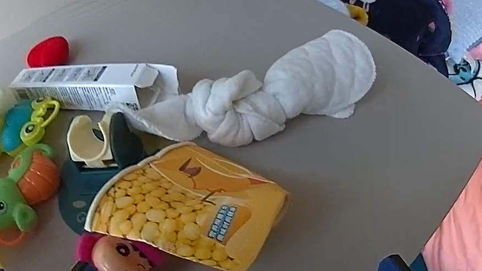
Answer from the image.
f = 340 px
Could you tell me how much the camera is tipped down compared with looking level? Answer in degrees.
49 degrees
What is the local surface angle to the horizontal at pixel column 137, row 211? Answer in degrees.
14 degrees
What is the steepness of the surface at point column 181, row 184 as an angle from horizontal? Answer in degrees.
33 degrees
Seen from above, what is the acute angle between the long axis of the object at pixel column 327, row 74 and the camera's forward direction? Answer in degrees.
61 degrees
